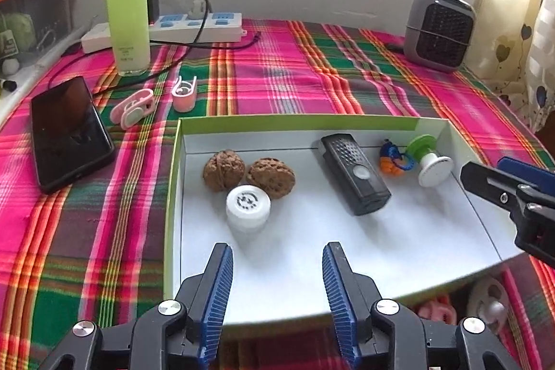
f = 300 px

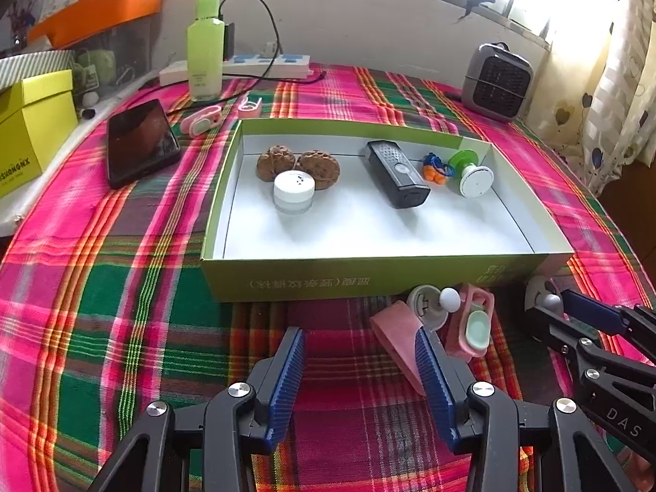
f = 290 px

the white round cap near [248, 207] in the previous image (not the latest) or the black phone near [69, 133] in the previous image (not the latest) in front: The white round cap.
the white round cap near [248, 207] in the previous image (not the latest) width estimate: 0.027 meters.
